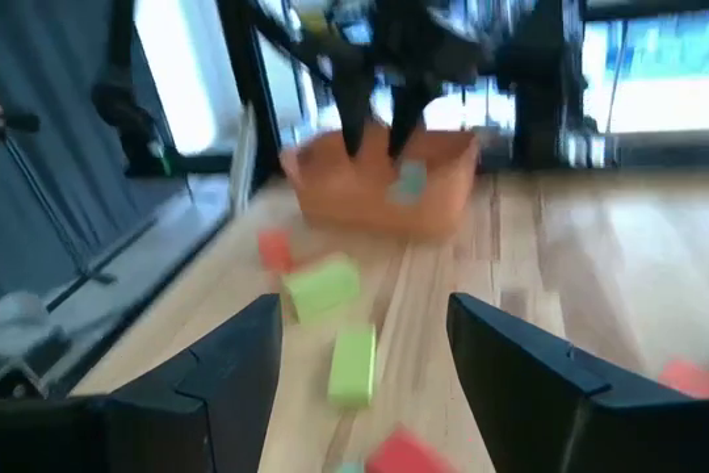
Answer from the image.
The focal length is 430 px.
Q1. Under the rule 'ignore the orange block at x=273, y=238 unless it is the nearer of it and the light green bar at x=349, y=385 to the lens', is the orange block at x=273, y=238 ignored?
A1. yes

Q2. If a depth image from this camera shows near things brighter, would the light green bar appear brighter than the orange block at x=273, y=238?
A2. yes

